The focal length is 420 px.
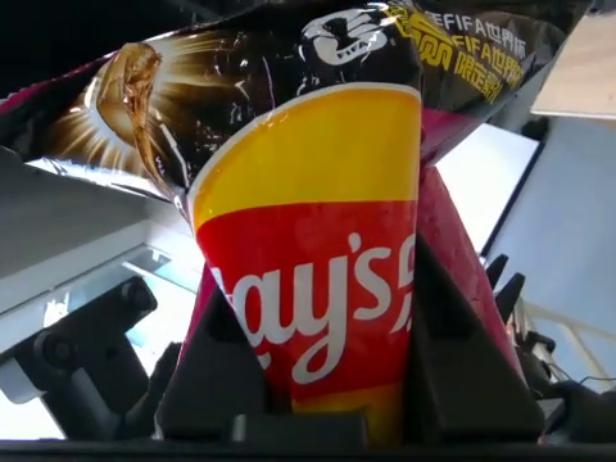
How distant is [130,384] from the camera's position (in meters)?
0.226

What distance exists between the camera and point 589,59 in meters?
0.937

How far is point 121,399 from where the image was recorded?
21.9cm

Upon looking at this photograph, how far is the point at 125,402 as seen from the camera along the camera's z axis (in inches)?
8.68

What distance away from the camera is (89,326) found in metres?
0.215

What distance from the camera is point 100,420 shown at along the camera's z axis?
0.206 m
